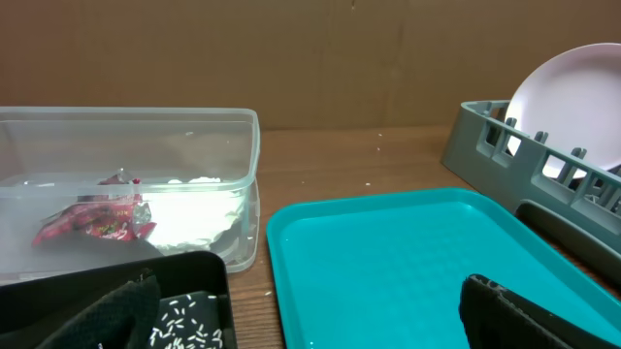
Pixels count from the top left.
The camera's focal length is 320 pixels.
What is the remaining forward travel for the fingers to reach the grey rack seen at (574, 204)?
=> 23.0cm.
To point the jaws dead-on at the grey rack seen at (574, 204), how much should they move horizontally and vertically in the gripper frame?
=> Right by 29.5cm, down by 11.0cm.
